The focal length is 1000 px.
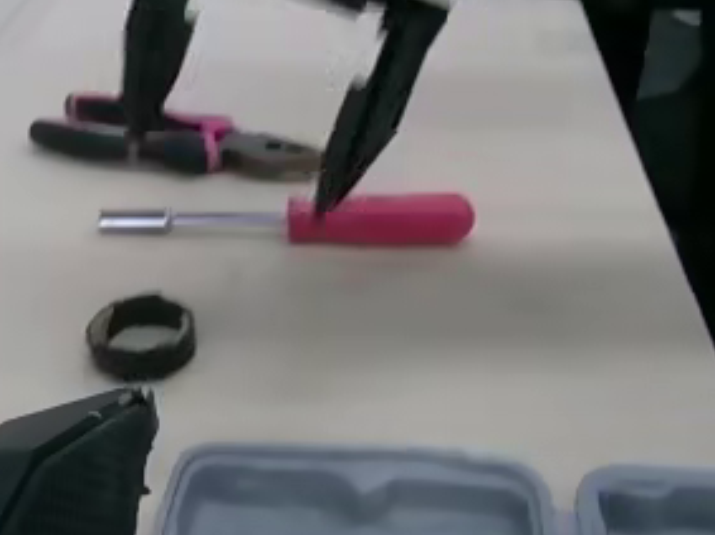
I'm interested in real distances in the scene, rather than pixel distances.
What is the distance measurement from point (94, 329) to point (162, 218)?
101 millimetres

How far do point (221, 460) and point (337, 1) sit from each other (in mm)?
153

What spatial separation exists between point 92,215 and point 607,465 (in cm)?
28.2

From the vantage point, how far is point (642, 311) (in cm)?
41.8

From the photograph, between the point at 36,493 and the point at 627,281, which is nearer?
the point at 36,493

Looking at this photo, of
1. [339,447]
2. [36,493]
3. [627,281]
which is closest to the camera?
[36,493]

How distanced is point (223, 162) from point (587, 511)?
28.9 cm

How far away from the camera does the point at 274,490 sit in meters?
0.319

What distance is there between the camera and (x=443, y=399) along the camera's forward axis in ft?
1.207

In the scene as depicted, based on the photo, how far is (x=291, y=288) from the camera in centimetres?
43.1

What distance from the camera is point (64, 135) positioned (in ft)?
1.735

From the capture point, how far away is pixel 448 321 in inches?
16.19

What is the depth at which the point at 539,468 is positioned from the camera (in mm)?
338

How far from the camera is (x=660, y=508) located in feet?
1.003

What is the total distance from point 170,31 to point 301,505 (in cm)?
18.0

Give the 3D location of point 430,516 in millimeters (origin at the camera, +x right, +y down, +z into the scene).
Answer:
(23, 79, 310)

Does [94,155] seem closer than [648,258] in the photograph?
No

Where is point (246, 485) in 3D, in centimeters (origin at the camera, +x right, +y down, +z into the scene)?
(-3.6, 7.1, 32.0)

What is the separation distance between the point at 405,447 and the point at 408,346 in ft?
0.258

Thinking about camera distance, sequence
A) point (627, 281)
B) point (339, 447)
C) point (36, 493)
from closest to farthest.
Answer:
1. point (36, 493)
2. point (339, 447)
3. point (627, 281)

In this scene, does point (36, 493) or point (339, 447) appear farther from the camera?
point (339, 447)

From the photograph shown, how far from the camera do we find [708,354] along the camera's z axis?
392mm

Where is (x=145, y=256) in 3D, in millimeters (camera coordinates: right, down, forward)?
(-96, -4, 453)
